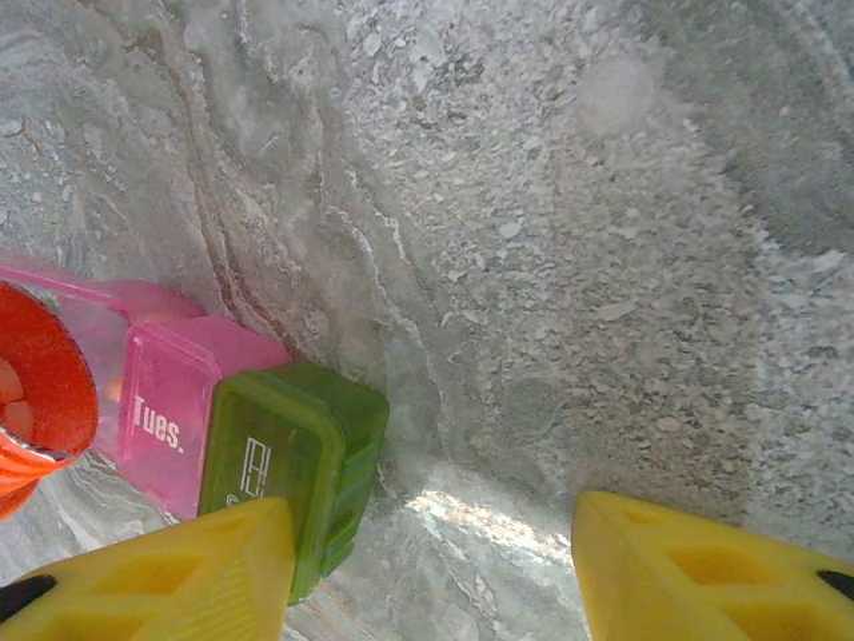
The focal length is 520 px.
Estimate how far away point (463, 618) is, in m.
0.109
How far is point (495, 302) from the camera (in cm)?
9.6
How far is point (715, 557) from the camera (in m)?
0.071
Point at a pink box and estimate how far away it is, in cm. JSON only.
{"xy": [176, 361], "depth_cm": 10.7}
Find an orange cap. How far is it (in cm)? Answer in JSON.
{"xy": [48, 401], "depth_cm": 10.1}
